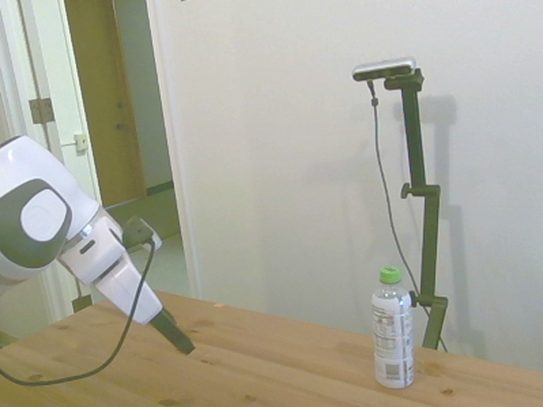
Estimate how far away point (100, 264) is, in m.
0.615
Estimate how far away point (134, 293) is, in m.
0.624
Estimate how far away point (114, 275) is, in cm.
62.2
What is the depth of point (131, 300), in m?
0.624
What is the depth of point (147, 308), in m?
0.632
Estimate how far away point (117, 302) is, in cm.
62.1
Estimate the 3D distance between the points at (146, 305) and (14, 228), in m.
0.176
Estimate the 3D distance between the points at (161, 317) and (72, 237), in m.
0.150
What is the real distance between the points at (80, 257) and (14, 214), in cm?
10.8
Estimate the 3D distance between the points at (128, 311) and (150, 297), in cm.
2.9
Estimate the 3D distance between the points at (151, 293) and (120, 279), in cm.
4.0
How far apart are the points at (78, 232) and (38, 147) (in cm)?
10.8
